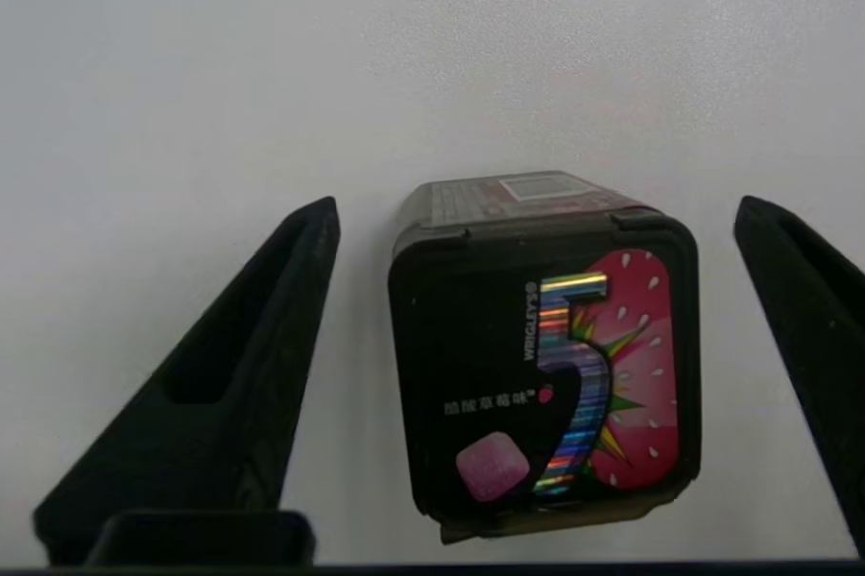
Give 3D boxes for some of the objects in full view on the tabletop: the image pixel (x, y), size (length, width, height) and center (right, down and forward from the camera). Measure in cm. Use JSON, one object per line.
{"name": "black gum box", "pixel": [545, 325], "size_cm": [4.4, 4.0, 7.9], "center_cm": [1.7, 0.2, 12.1]}

